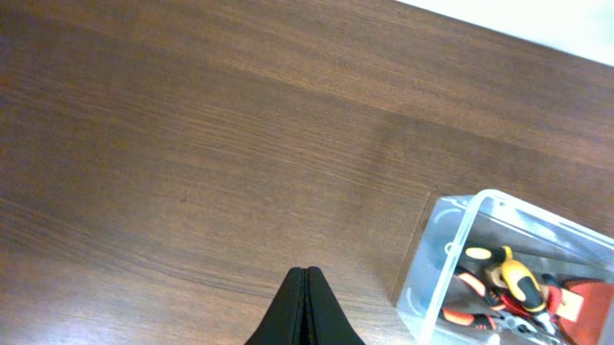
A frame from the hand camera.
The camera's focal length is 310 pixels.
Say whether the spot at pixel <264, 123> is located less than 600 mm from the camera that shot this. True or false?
true
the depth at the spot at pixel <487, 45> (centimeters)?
about 42.4 cm
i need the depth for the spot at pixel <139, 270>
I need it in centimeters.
about 37.0 cm
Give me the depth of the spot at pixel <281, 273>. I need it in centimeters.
about 38.5 cm
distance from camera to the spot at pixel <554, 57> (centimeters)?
about 43.3 cm
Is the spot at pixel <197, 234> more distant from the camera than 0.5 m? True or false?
false
